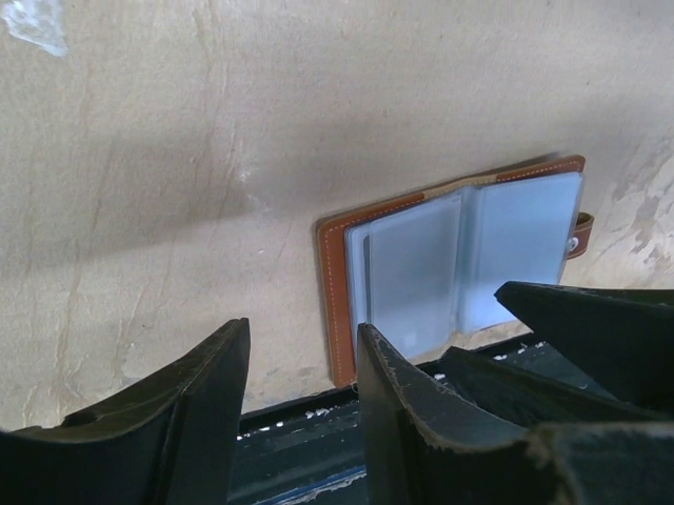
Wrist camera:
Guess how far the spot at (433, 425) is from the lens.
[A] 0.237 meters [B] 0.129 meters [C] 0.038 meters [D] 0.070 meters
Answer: D
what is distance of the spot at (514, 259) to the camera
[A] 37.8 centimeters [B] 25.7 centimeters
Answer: B
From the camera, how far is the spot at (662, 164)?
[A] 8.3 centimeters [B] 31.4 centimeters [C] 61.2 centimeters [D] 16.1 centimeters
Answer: B
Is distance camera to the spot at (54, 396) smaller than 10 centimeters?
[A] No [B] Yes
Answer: A
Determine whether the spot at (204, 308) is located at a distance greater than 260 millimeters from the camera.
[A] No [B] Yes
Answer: A
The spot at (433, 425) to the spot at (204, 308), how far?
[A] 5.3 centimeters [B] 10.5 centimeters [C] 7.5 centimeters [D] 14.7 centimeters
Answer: D
